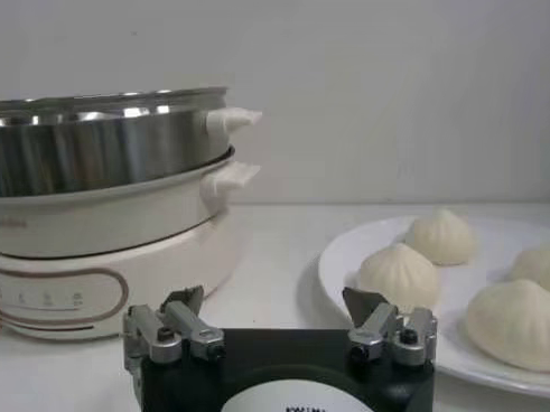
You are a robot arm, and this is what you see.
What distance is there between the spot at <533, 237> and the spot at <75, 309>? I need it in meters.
0.548 meters.
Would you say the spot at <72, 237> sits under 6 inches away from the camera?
No.
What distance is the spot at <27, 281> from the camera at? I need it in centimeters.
30.0 centimeters.
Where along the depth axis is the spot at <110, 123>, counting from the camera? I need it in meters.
0.276 meters.
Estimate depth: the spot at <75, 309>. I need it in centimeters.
30.8 centimeters.
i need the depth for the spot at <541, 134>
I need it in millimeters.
608 millimeters.
